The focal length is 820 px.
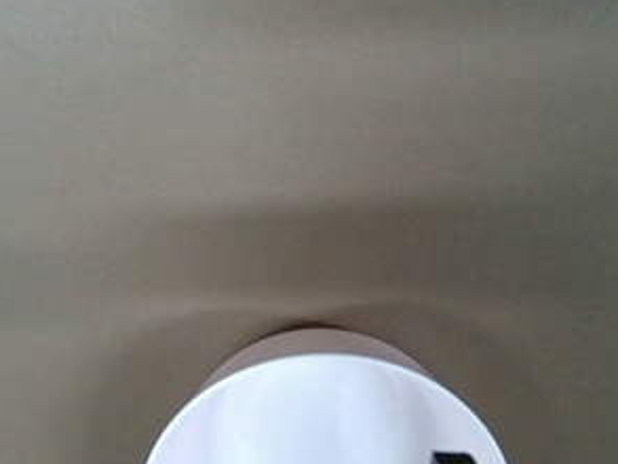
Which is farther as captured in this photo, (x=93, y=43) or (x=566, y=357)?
(x=566, y=357)

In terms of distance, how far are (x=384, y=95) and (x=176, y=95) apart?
0.07 m

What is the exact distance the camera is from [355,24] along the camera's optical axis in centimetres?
25.9

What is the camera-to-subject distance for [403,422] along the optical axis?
11.77 inches

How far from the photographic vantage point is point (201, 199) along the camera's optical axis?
0.900 ft

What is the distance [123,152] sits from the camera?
268mm

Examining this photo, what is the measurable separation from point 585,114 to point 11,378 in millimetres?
218

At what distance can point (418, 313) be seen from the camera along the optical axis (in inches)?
11.41

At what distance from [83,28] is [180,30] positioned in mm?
31

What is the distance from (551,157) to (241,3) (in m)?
0.11

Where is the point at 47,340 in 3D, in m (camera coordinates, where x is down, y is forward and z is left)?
(0.039, 0.288, 0.094)

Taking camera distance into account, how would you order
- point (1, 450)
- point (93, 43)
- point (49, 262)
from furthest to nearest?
point (1, 450), point (49, 262), point (93, 43)

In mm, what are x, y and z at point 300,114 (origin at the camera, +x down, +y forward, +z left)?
(-38, 267, 3)

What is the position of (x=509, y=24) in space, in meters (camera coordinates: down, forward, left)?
(-0.066, 0.261, -0.063)

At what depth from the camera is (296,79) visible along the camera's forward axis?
0.865 ft

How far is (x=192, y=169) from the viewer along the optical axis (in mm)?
271

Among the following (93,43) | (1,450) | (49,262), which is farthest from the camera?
(1,450)

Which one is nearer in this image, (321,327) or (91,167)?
(91,167)

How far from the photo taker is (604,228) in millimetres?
283

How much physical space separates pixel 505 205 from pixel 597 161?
1.30 inches

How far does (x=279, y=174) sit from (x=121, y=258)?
62 mm

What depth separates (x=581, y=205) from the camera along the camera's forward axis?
0.28m

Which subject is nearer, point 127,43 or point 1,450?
point 127,43
